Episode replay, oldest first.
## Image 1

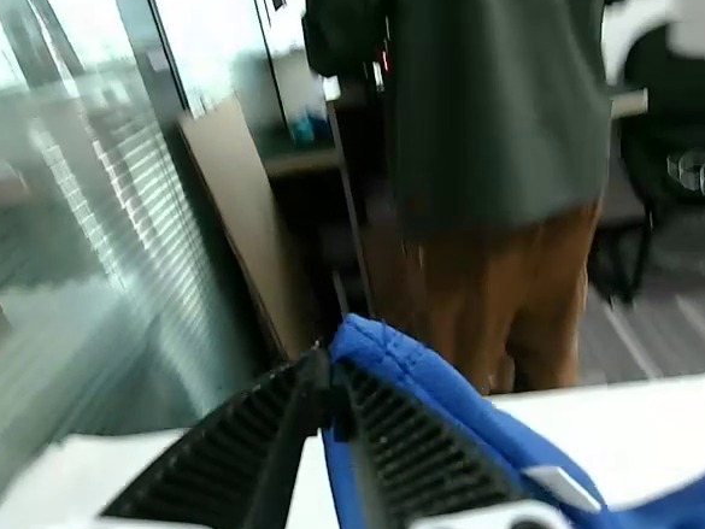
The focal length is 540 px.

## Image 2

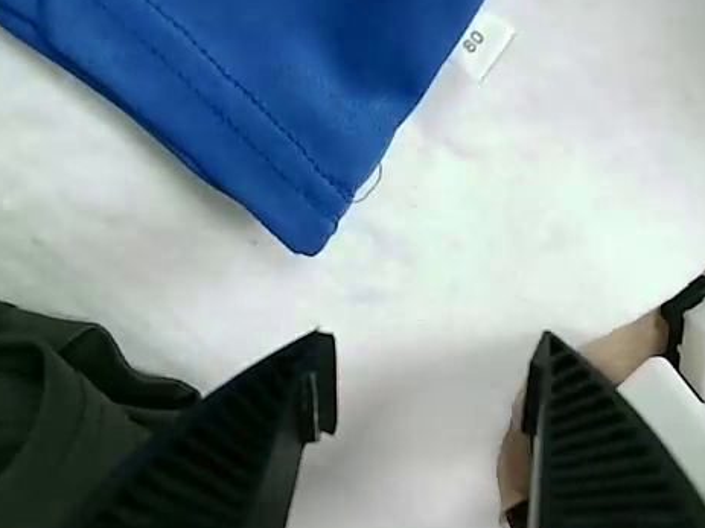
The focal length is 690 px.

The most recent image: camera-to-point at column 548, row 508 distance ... 8.5 cm
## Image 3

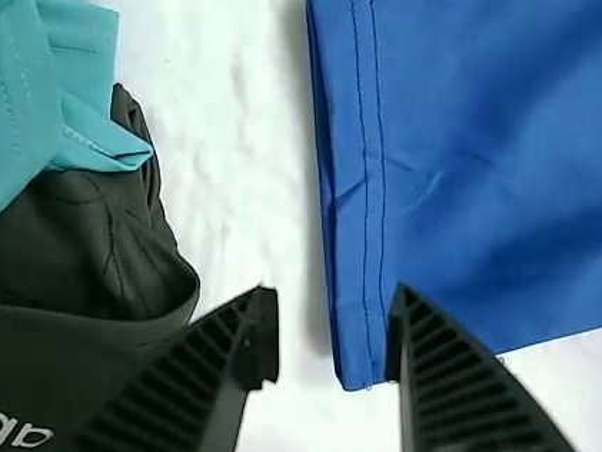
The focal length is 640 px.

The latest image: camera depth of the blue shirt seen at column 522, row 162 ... 24.4 cm
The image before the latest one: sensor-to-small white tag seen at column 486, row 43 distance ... 16.9 cm
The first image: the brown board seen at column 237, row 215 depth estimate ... 156.5 cm
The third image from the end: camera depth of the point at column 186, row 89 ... 139.3 cm
